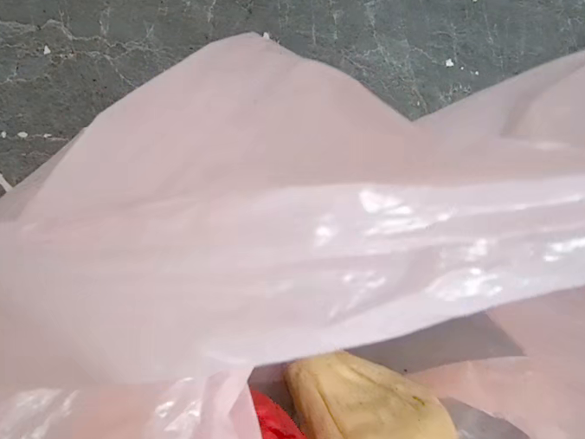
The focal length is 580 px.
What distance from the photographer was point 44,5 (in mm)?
221

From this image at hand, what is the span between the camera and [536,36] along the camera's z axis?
43.7 centimetres

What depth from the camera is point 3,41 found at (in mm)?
210

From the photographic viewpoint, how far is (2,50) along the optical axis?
209mm

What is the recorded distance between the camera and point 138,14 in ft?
0.810

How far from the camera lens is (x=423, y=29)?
1.193 feet
